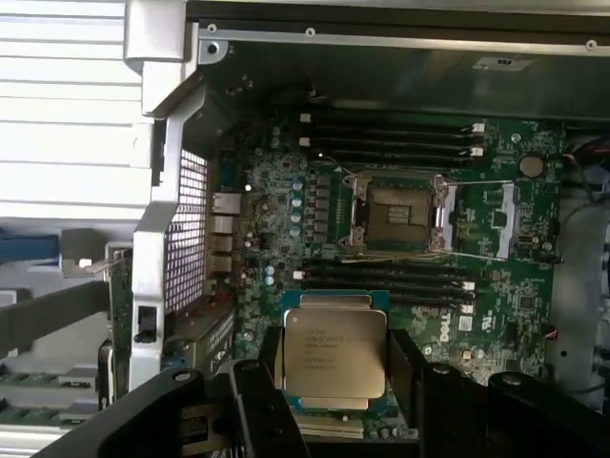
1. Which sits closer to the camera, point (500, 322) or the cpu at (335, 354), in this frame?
the cpu at (335, 354)
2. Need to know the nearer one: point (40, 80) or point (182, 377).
point (182, 377)
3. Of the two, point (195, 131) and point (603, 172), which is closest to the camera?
point (195, 131)
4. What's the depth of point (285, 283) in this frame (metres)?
roughly 0.345 m
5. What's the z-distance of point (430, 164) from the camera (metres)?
roughly 0.332 m
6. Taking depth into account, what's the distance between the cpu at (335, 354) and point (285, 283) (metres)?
roughly 0.209 m
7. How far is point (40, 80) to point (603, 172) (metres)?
roughly 0.549 m
